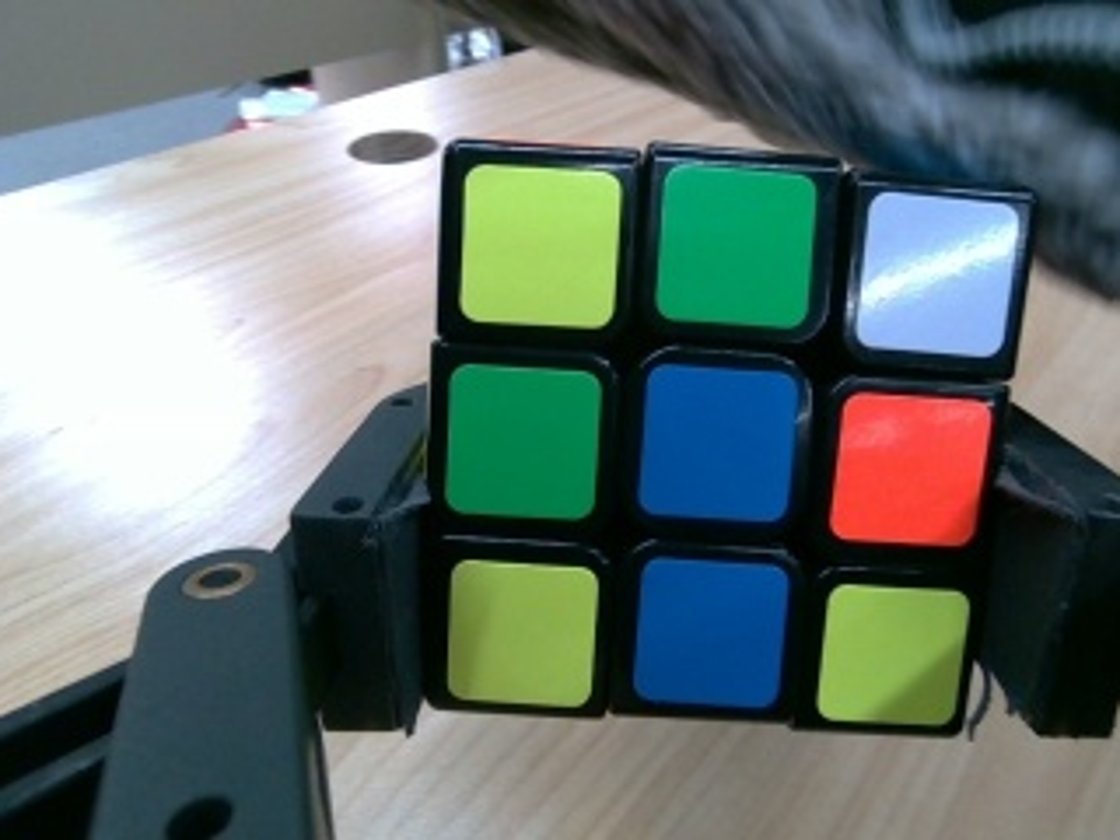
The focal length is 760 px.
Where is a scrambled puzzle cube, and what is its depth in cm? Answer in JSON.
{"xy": [729, 316], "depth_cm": 7.5}
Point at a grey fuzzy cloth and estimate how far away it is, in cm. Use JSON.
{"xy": [967, 92], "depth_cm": 9.2}
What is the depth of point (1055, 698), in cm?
7.2
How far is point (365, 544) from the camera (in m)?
0.072
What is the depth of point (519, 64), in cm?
54.3
